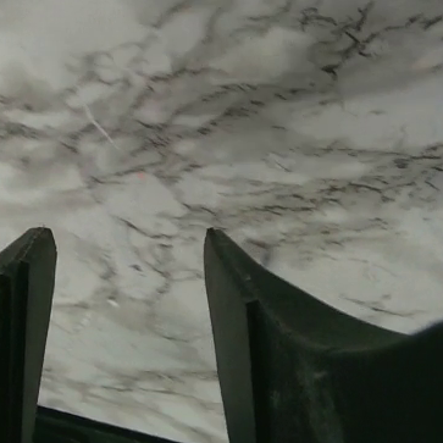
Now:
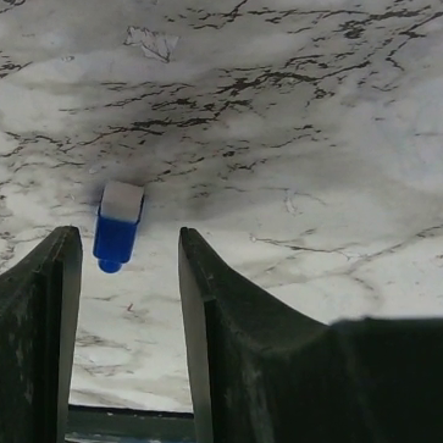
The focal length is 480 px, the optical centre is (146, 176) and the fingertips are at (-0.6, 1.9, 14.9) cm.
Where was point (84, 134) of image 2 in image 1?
[231, 210]
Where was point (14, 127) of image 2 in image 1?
[188, 201]
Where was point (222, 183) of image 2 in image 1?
[321, 252]
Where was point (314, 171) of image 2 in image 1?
[385, 250]
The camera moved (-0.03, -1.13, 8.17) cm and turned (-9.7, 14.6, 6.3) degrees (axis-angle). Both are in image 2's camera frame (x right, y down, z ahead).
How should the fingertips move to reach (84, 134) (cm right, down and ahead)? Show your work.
In image 1: (231, 210)
Lens distortion: small
Without the rotation = (231, 210) rotated by (9.7, -14.6, -6.3) degrees = (106, 126)
Parallax in x = 106 − 84 = 22 px
Pixels from centre = 106 − 146 = -40 px
Depth = (focal length × move right − pixels from centre × move ahead) / parallax = (480 × (-0.03) − (-40) × 8.17) / 22 = (-14.4 − (-326.8)) / 22 = 312.4 / 22 = 14.2 cm
Right of the camera = (x − centre x) × depth / focal length = (84 − 146) × 14.2 / 480 = -1.8 cm
Down from the camera = (y − centre y) × depth / focal length = (134 − 176) × 14.2 / 480 = -1.2 cm
Offset = (right, down, depth) − fingertips = (-1.8, -1.2, 14.2) − (-0.6, 1.9, 14.9) = (-1.2, -3.1, -0.7) cm
Between the fingers? no
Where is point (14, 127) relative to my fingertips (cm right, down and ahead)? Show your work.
In image 1: (188, 201)
Lens distortion: small
Without the rotation = (188, 201) rotated by (9.7, -14.6, -6.3) degrees = (63, 121)
Parallax in x = 63 − 14 = 49 px
Pixels from centre = 63 − 146 = -83 px
Depth = (focal length × move right − pixels from centre × move ahead) / parallax = (480 × (-0.03) − (-83) × 8.17) / 49 = (-14.4 − (-678.11)) / 49 = 663.71 / 49 = 13.5 cm
Right of the camera = (x − centre x) × depth / focal length = (14 − 146) × 13.5 / 480 = -3.7 cm
Down from the camera = (y − centre y) × depth / focal length = (127 − 176) × 13.5 / 480 = -1.4 cm
Offset = (right, down, depth) − fingertips = (-3.7, -1.4, 13.5) − (-0.6, 1.9, 14.9) = (-3.1, -3.3, -1.4) cm
Between the fingers? no
